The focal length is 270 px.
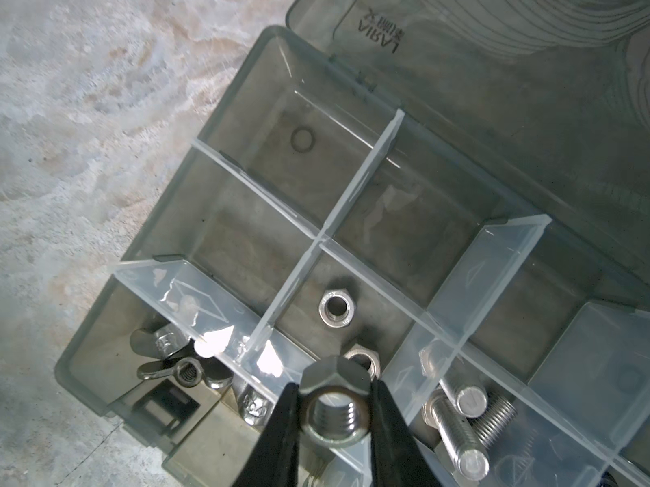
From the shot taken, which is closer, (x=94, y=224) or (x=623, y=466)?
(x=623, y=466)

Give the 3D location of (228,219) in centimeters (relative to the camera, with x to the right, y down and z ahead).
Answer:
(-6.2, -1.5, 18.0)

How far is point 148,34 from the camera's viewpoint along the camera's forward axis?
7.29 inches

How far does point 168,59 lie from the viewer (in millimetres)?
184

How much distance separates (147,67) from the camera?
0.186 m

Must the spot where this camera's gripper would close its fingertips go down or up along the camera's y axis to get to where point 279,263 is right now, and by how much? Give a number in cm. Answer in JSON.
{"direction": "up", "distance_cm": 3.7}

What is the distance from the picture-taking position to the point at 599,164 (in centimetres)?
15.9

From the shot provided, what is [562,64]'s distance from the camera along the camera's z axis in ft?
0.526

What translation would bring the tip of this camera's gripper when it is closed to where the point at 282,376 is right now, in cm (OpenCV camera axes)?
(-2.2, 1.1, 4.1)

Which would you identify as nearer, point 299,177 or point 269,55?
point 269,55

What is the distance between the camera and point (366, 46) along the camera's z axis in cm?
15.2

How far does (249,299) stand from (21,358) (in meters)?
0.168

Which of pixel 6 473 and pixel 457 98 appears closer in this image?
pixel 457 98

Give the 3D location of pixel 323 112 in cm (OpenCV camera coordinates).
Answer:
(-0.1, -7.7, 17.2)

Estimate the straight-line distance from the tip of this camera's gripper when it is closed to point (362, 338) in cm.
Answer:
8.2

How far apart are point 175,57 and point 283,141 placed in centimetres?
9.2

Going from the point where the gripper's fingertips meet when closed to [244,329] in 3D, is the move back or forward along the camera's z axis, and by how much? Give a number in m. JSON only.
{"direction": "forward", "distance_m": 0.055}

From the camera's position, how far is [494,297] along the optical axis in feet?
0.364

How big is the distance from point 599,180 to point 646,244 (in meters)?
0.044

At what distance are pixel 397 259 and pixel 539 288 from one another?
0.085 metres

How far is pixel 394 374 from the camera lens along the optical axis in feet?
0.503

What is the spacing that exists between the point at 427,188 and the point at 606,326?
0.113 metres

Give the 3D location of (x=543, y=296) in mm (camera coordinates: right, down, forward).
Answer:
(130, 30, 162)

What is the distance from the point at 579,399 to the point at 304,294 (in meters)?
0.149

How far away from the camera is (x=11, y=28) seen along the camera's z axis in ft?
0.636

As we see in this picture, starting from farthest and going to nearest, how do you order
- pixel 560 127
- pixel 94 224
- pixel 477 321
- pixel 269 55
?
1. pixel 94 224
2. pixel 560 127
3. pixel 269 55
4. pixel 477 321

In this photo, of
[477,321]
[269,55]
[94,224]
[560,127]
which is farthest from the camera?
[94,224]
